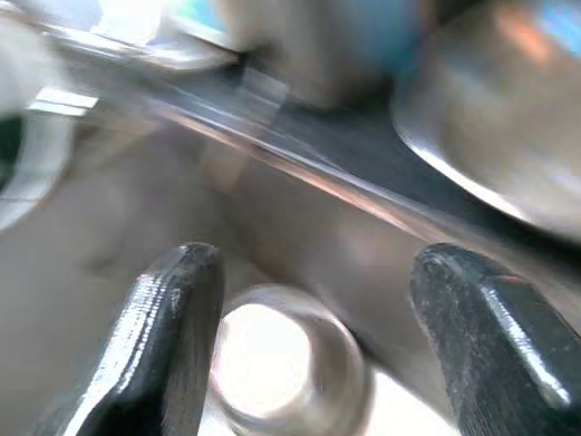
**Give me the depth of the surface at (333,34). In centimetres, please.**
27.7 centimetres.

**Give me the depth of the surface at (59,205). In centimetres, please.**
41.3 centimetres.

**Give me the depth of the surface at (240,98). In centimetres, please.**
36.0 centimetres.

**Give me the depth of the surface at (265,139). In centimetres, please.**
30.5 centimetres.

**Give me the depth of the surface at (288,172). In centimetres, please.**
28.5 centimetres.

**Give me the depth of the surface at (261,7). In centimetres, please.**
27.4 centimetres.

